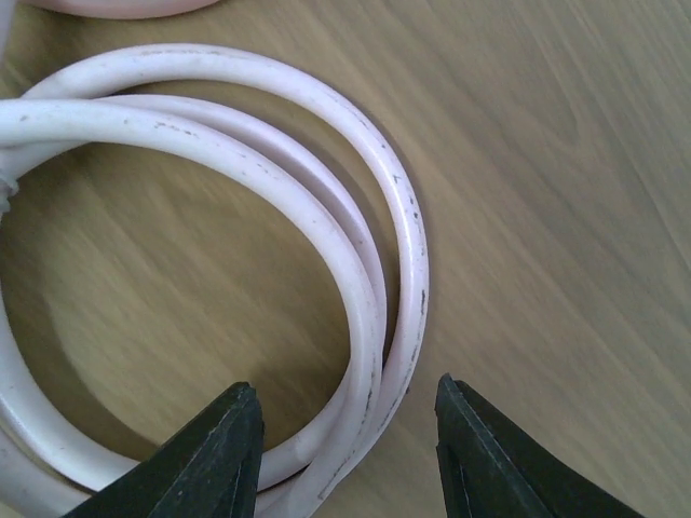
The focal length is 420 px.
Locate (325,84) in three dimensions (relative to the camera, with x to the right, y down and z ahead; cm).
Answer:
(-0.5, -4.3, 10.3)

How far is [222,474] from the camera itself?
0.070 m

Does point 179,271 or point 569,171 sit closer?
point 179,271

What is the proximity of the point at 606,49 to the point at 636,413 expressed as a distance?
117 mm

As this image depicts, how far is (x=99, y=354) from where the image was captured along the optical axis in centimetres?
8.7

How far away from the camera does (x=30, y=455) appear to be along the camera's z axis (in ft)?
0.277

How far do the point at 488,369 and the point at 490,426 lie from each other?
0.052 metres

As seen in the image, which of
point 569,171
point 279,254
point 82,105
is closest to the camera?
point 82,105

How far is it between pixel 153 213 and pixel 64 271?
0.021 meters

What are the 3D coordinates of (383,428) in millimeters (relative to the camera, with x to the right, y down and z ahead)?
(9, 40, 101)

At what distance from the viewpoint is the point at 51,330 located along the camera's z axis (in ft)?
0.278

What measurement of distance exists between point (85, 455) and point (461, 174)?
109 millimetres

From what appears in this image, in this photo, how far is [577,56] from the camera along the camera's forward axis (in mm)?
128

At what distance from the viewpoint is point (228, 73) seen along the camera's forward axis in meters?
0.090

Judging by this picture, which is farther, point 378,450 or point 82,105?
point 378,450

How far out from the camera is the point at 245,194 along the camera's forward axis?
9.5 centimetres

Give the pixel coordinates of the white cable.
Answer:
(407, 270)

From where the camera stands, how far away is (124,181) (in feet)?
0.289
